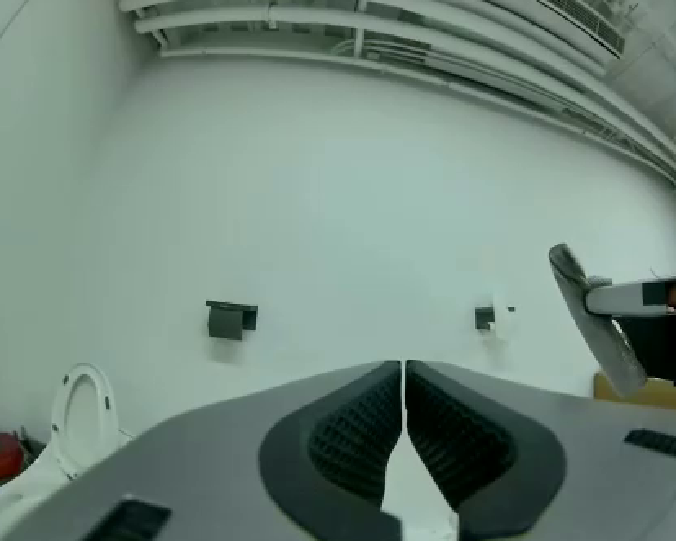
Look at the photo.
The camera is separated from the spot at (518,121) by 1.399 m.
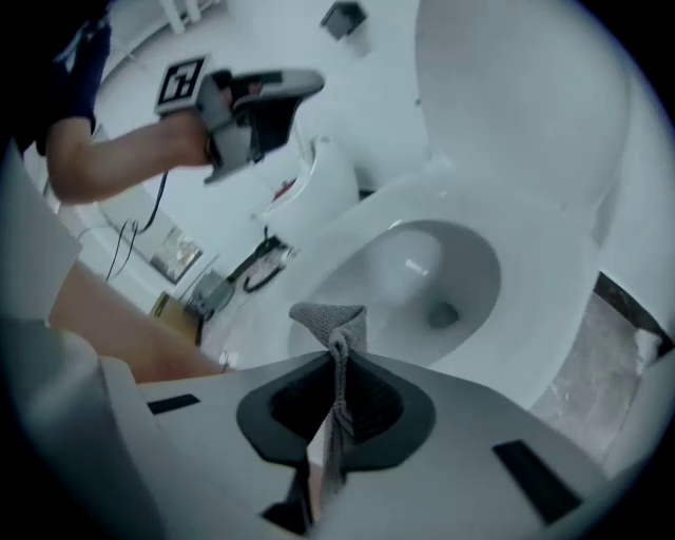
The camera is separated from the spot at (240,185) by 1.292 m.
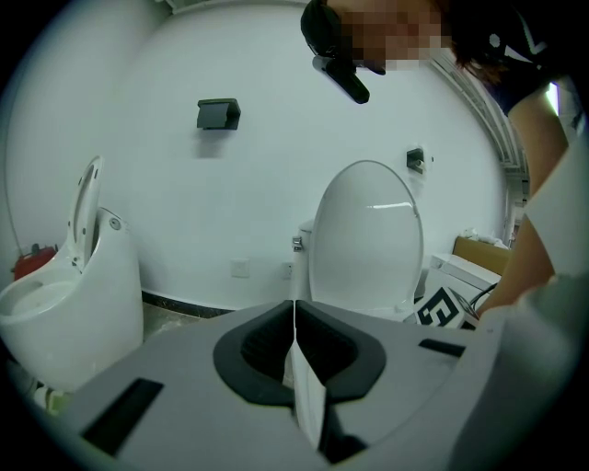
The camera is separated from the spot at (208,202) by 0.599 m.
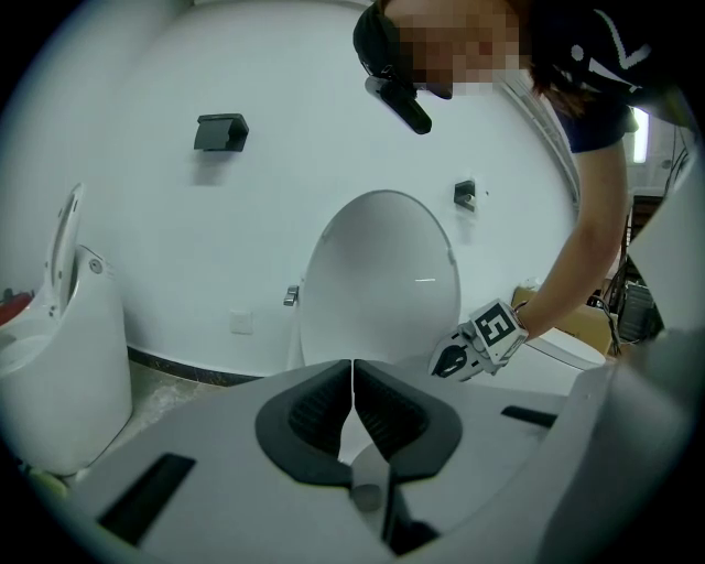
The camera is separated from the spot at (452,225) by 0.787 m.
